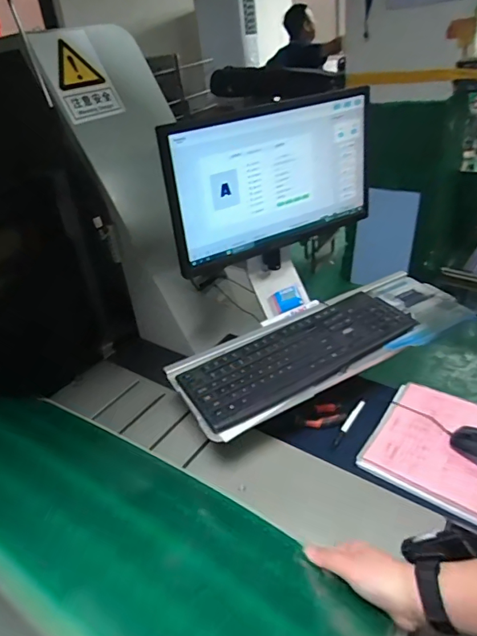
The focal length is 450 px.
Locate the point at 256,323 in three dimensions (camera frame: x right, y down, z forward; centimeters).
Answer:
(4.2, 1.2, 110.9)

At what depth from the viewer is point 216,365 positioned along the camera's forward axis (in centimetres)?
80.4

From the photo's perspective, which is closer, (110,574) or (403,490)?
(110,574)

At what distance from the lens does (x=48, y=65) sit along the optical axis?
2.901ft

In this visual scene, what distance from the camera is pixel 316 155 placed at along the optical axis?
33.55 inches

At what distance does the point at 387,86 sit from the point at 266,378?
207.9 cm

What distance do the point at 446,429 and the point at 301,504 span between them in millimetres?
283

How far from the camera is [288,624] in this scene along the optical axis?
449 millimetres

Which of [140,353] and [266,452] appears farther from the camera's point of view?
[140,353]

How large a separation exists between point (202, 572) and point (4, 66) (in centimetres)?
106.6

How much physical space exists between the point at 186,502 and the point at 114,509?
0.343ft

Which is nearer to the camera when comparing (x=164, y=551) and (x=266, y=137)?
(x=164, y=551)

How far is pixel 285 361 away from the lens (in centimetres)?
80.7

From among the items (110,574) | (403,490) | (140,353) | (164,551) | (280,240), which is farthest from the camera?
(140,353)

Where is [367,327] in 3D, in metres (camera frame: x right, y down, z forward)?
(0.243, 0.015, 0.877)

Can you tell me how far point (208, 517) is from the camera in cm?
57.6

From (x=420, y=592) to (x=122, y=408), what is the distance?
2.054ft

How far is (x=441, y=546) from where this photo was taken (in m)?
0.53

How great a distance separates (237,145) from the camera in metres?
0.75

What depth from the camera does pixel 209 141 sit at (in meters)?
0.72

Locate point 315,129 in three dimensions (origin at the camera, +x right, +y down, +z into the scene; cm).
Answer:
(14.3, -35.3, 82.5)

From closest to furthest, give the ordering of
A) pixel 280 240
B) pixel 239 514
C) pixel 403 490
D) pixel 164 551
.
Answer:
1. pixel 164 551
2. pixel 239 514
3. pixel 403 490
4. pixel 280 240

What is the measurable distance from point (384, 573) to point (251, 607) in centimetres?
16.7
